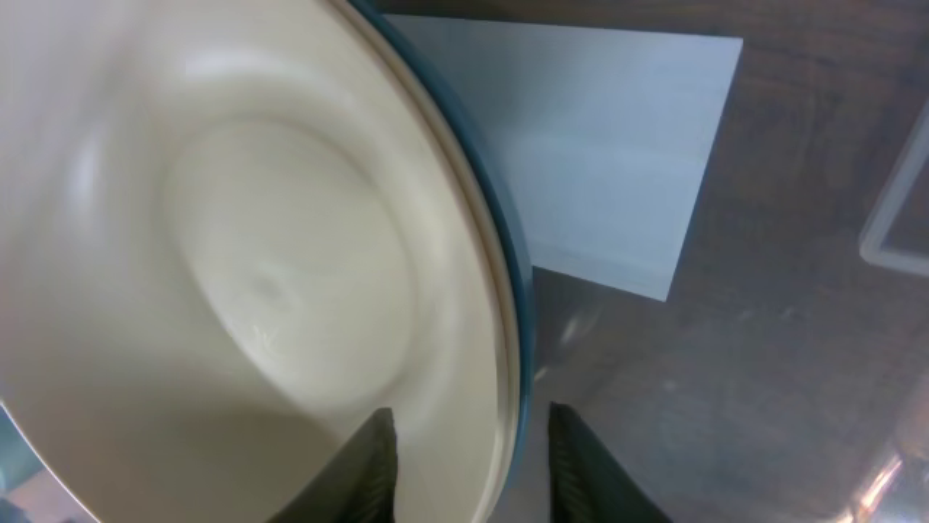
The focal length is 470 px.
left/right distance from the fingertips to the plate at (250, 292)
left 8.6 cm
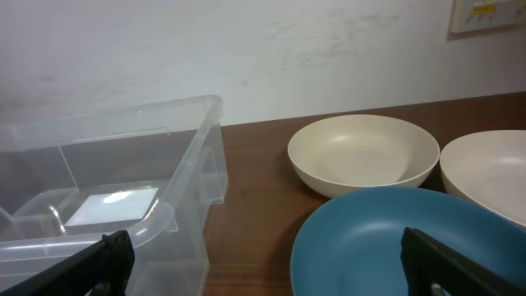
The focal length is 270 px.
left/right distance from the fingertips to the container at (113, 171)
left 25.4 cm
